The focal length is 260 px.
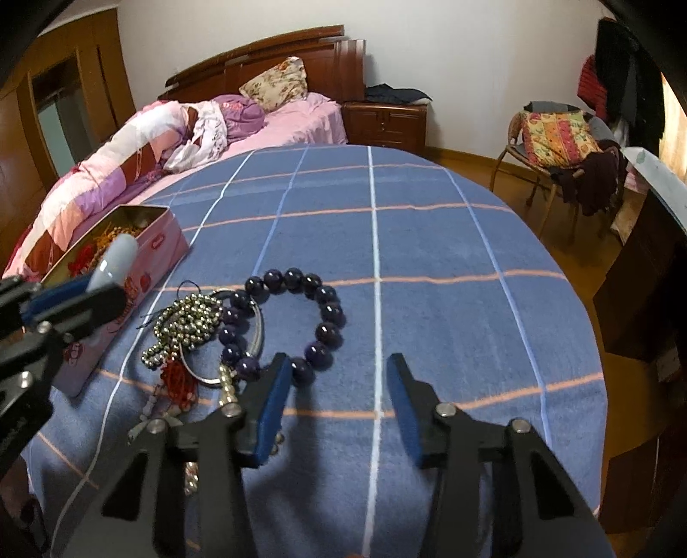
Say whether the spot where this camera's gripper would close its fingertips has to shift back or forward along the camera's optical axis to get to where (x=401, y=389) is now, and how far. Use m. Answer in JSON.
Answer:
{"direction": "back", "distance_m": 0.037}

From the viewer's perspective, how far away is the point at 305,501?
9.3 centimetres

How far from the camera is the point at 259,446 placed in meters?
0.07

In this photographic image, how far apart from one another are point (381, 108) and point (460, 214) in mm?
1505

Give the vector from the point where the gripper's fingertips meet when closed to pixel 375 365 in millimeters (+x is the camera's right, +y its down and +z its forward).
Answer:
(21, 2, 9)

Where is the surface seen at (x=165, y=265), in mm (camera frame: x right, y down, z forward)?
(-159, -27, 211)

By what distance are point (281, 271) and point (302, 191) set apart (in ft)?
0.39

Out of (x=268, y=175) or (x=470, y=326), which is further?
(x=268, y=175)

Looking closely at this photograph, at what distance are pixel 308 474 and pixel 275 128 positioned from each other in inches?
53.57

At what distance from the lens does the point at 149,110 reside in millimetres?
683

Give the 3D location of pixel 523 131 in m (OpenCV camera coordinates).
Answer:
(0.938, -0.804, 0.867)

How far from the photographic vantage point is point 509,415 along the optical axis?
0.329ft

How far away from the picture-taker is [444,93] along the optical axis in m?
1.35

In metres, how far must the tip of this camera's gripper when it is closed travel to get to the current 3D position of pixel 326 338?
0.02

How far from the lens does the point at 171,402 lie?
0.13 meters

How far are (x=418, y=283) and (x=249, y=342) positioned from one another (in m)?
0.12

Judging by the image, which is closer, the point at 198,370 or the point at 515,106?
the point at 198,370

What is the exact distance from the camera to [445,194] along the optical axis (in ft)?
0.77

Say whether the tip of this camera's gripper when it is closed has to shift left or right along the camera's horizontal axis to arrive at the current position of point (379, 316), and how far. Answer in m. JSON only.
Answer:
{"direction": "right", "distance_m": 0.026}

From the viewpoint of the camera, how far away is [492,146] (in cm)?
152.2

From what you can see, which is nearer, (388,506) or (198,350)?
(388,506)

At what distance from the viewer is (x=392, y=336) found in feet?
0.49

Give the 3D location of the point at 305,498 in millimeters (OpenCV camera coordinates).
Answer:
(-13, 95, 95)

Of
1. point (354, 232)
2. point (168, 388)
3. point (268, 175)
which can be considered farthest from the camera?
point (268, 175)

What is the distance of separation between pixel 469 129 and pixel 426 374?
2098 mm

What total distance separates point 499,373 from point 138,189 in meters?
1.19

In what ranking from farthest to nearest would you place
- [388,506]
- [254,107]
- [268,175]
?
[254,107]
[268,175]
[388,506]
